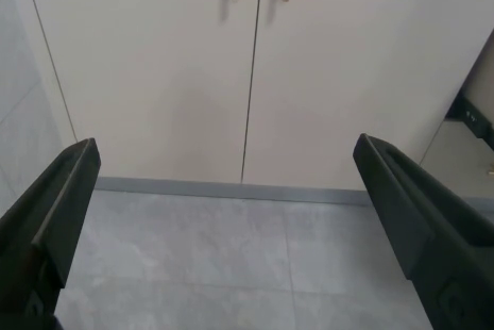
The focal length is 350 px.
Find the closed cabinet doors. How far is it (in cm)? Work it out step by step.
Location: (183, 64)
Edge pixels: (56, 75), (250, 75)
Size in pixels = 250 - 56 = 194 px
Actual size ≈ 39.0 cm
Depth = focal length * actual size / size in pixels = 350 * 39.0 / 194 = 70.4 cm
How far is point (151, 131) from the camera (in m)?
0.792
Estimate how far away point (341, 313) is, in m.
0.763
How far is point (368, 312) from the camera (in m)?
0.764
